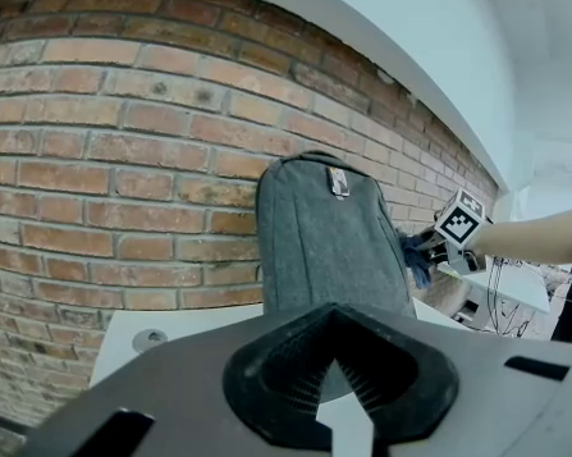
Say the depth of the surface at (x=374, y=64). approximately 16 inches
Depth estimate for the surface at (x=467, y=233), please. approximately 9 inches
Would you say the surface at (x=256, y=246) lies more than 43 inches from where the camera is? no
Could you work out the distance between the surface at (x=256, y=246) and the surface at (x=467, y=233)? approximately 17 inches
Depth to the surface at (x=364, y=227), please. approximately 13 inches
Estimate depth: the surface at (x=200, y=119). approximately 13 inches
